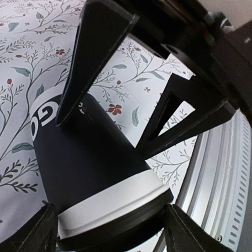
Checking: how far is point [154, 185] from my camera right now? Tell me briefly.

Looks like 95 millimeters.

Compute the depth of the takeout coffee at pixel [85, 158] in camera coordinates. Answer in a sentence.

It's about 100 millimeters away.

I need the actual distance from point [80, 55] to the takeout coffee at pixel [85, 158], not the on-screen one. Tell me briefly.

~56 millimeters

What depth does the camera see point [80, 55] at? Tell me briefly.

Approximately 75 millimeters.

Compute the depth of point [181, 139] in camera coordinates. Answer in a sentence.

I'd estimate 125 millimeters.

Any idea how far point [154, 185] is from point [64, 46]? Tell me briefly.

roughly 245 millimeters

Which is the more distant of point [146, 191] and point [136, 138]? Answer in a sentence.

It would be point [136, 138].

What's the distance from my viewpoint to point [64, 46]? Tell me briefly.

247 millimeters.

